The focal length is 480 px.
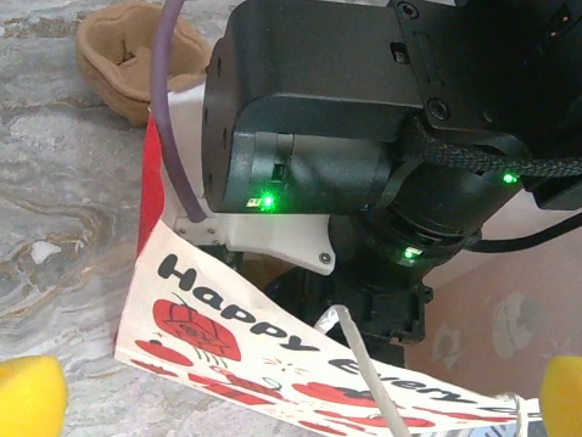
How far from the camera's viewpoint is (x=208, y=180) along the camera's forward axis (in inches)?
6.62

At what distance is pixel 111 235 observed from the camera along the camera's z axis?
1.372ft

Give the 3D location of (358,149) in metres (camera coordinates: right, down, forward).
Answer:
(0.021, -0.021, 0.146)

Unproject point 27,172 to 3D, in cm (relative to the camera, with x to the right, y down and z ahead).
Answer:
(-22.9, -4.0, 41.4)

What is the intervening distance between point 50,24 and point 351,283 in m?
0.44

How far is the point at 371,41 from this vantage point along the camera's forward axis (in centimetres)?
13.6

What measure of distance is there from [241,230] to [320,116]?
0.10m

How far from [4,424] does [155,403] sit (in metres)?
0.33

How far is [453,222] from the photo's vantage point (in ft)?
0.59

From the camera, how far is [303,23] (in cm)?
13.2

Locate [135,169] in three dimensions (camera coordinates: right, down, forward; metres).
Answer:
(-0.147, -0.046, 0.452)

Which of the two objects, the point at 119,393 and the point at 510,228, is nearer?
the point at 510,228

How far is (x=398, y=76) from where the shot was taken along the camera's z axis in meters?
0.13

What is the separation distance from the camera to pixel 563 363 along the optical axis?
0.09 m

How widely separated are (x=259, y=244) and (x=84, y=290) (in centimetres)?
23.3

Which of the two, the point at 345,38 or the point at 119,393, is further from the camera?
the point at 119,393

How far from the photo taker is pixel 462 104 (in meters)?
0.14

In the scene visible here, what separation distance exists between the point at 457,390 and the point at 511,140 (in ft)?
0.39

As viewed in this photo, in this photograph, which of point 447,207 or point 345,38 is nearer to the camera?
point 345,38

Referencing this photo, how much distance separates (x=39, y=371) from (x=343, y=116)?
9.3 cm

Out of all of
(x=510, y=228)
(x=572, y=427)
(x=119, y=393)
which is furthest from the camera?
(x=119, y=393)

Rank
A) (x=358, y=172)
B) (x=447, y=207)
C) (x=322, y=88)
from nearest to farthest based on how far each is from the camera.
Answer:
(x=322, y=88) → (x=358, y=172) → (x=447, y=207)

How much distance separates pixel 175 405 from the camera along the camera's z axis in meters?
0.38
